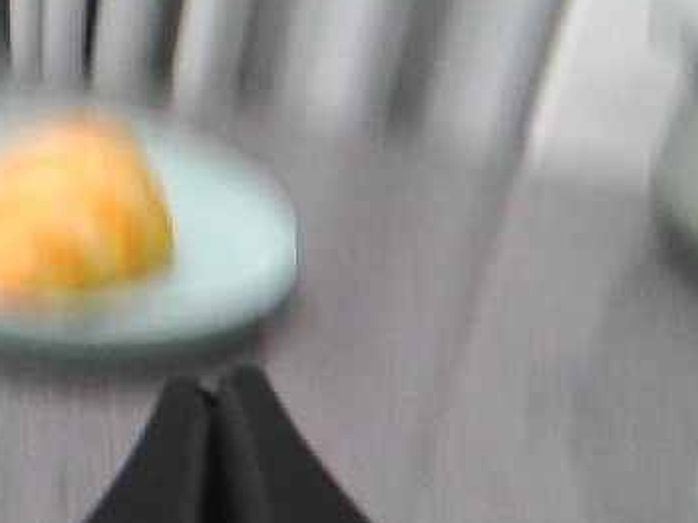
**Question:** From the fingertips, how far forward (along the gripper axis) is the spot located at (x=70, y=209), in cm? Answer in JSON.
**Answer:** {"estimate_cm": 24.0}

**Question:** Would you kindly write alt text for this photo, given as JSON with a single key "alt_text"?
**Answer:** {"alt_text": "Blurry close-up of a pale blue-green dish holding an orange and yellow object on a greyish surface, with dark gripper tips at the bottom."}

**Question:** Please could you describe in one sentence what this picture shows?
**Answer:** This blurry picture shows an orange and yellow object on a pale blue-green dish resting on a greyish surface, with dark gripper tips at the bottom and part of a pale greenish object at the right edge.

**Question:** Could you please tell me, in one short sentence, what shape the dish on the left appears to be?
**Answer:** It appears to be round, with a curved edge.

**Question:** Quick one: lateral offset from the jaws to the spot located at (x=231, y=251), in cm? Answer in JSON. Count right as positive.
**Answer:** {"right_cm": 1.0}

**Question:** Is the spot located at (x=70, y=209) right of the gripper or left of it? Answer in JSON.
**Answer:** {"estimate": "left"}

